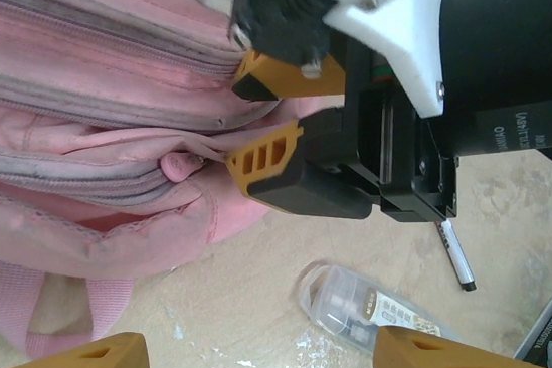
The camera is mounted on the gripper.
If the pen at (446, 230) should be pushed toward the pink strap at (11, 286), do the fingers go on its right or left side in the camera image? Right.
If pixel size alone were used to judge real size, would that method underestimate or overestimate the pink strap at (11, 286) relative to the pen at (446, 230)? Overestimate.
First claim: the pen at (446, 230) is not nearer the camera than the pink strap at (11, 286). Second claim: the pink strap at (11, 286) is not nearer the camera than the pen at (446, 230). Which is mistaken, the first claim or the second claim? The second claim.
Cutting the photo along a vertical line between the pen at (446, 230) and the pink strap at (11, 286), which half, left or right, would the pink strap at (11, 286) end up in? Left.
